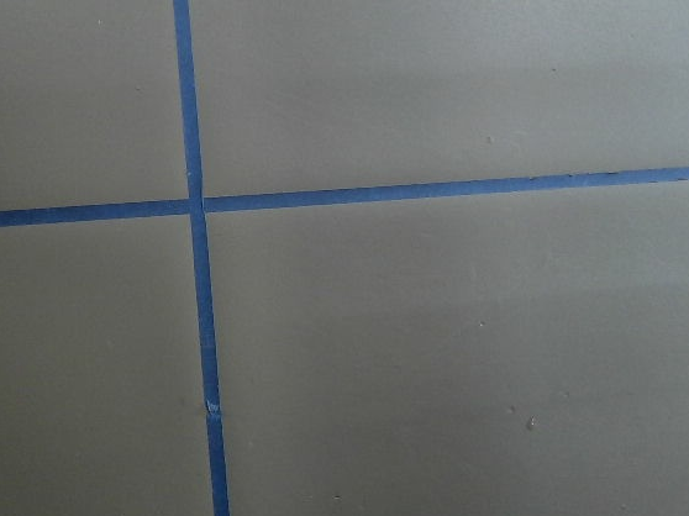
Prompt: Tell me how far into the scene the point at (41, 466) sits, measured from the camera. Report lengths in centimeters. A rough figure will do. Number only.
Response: 36

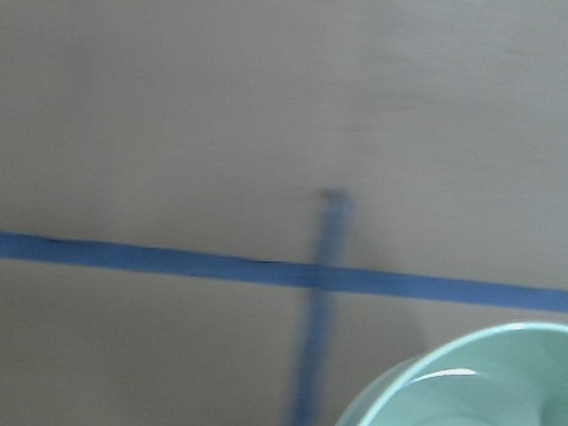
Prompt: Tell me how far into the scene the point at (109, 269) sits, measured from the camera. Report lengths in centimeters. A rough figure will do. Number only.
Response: 23

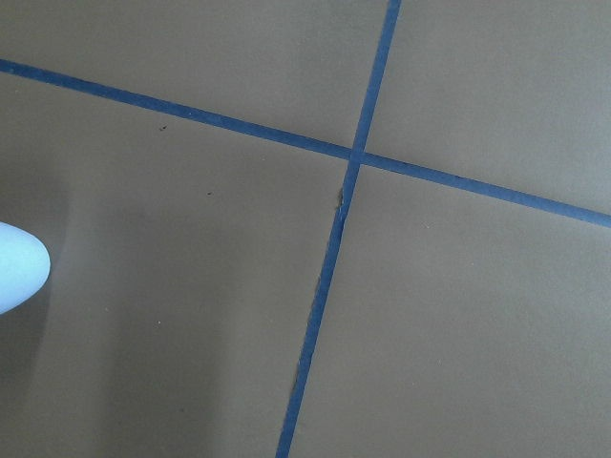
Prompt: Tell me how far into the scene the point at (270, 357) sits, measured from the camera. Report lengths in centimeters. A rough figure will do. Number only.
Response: 36

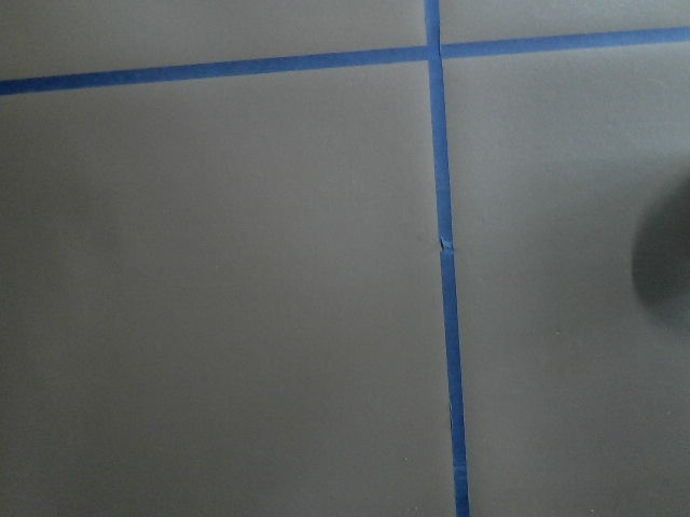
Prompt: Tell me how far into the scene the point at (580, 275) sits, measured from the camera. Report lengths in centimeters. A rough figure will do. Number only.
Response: 36

